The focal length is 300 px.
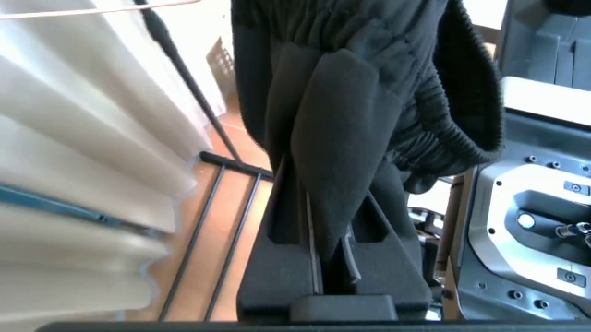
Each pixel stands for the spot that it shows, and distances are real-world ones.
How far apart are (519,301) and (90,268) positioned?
105.5 centimetres

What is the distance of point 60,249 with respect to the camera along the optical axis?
75.6 cm

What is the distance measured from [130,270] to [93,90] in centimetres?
72.0

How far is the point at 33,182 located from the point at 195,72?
68.3 cm

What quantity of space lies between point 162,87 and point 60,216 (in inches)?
17.37

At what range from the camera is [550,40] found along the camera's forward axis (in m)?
0.412

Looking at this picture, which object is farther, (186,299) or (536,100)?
(186,299)

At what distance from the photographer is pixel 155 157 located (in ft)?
3.181

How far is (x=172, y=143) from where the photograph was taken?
3.705 ft

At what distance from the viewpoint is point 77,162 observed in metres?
0.708

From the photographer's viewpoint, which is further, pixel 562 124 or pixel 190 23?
pixel 190 23

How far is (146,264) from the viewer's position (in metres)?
1.196

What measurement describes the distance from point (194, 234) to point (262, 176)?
0.377 m

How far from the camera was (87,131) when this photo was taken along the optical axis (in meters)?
0.698

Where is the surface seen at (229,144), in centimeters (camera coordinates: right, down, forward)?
(-23.0, -8.4, 110.8)

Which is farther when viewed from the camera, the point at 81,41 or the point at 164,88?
the point at 164,88

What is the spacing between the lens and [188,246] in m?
1.246

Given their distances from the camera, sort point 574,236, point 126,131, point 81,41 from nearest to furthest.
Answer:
point 574,236 → point 81,41 → point 126,131

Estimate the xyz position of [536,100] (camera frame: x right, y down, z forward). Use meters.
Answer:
(0.313, -0.085, 0.381)

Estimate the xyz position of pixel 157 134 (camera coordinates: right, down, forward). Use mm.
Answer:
(-466, -114, 1039)

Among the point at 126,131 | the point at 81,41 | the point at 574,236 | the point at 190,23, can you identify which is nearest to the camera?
the point at 574,236

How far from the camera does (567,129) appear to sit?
371mm

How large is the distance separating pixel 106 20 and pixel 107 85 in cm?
16.9
